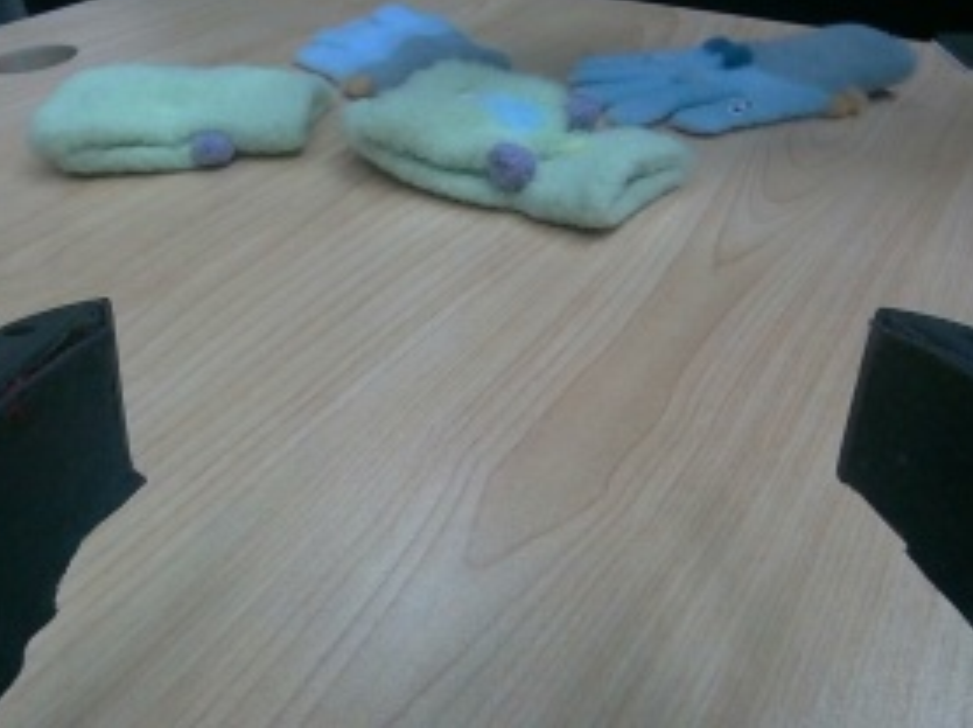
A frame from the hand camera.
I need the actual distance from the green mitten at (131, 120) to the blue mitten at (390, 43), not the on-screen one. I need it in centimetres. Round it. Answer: The distance is about 14 cm.
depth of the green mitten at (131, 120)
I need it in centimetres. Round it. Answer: Its depth is about 29 cm.
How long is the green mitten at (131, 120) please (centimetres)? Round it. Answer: That's around 11 cm.
